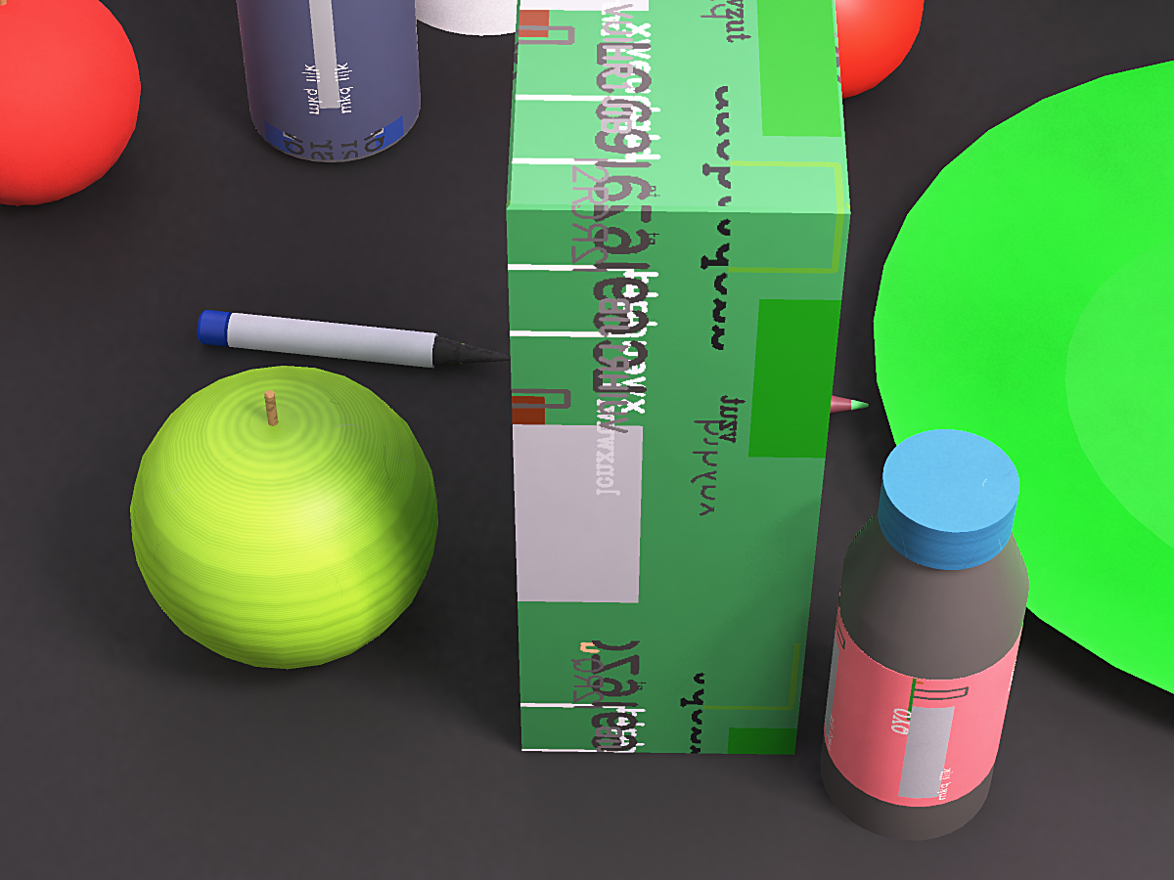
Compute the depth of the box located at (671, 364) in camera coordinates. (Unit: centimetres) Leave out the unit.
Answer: 56.5
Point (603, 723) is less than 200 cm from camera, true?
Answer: yes
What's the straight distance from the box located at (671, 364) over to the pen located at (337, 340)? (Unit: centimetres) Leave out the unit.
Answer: 21.1
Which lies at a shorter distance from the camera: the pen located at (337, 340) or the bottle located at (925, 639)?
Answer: bottle
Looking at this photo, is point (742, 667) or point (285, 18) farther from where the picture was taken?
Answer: point (285, 18)
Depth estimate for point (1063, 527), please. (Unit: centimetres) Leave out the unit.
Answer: 70.7
